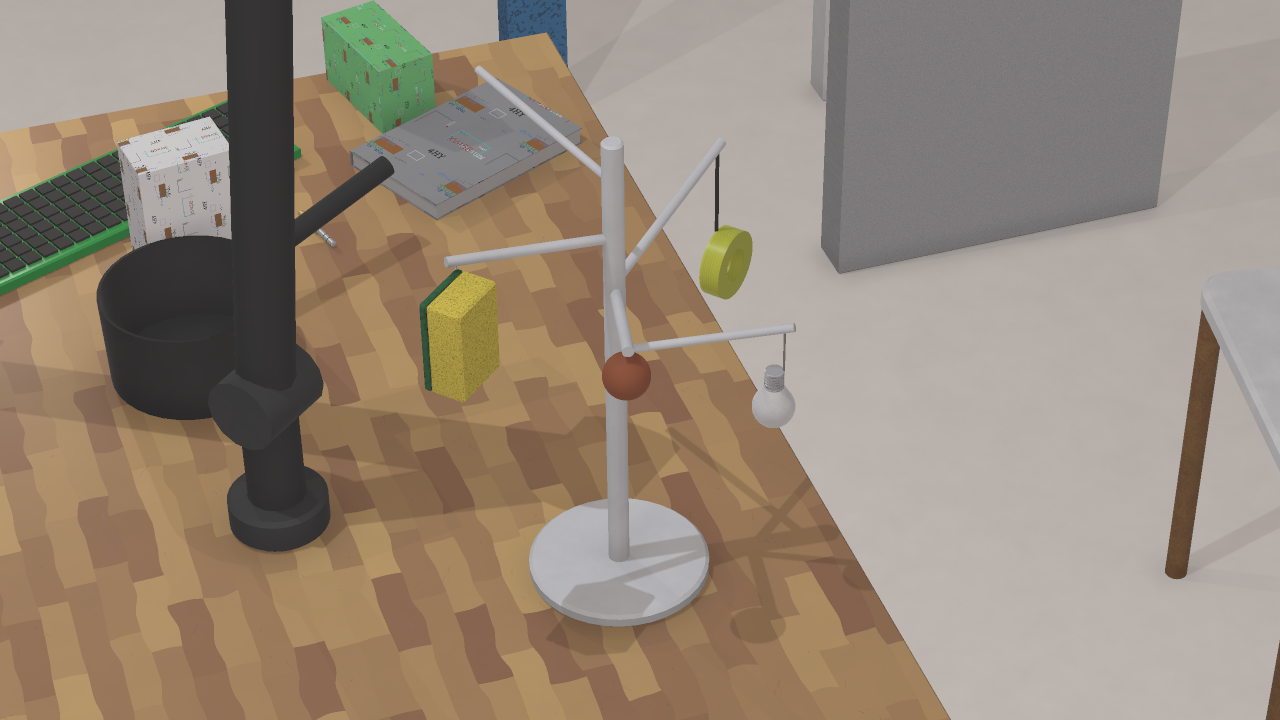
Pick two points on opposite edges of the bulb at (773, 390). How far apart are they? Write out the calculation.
True size: about 5.4 cm
Opposite edges: (773, 364), (773, 427)
Size in the image = 427 - 364 = 63 px
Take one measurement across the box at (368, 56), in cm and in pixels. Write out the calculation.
True size: about 15.4 cm
Opposite edges: (326, 16), (425, 111)
Size in the image = sqrt((425 - 326)^2 + (111 - 16)^2) = 137 px
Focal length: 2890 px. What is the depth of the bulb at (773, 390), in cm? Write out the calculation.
Depth = focal length * true size / size in the image = 2890 * 5.4 / 63 = 247.7 cm
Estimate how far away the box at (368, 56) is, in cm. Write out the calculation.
Depth = focal length * true size / size in the image = 2890 * 15.4 / 137 = 324.9 cm
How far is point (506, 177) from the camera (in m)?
3.04
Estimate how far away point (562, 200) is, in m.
3.02
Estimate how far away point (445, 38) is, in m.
4.74
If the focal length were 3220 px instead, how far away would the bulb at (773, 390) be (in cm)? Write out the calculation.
Depth = focal length * true size / size in the image = 3220 * 5.4 / 63 = 276.0 cm
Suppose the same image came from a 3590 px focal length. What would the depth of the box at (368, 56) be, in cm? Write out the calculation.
Depth = focal length * true size / size in the image = 3590 * 15.4 / 137 = 403.5 cm
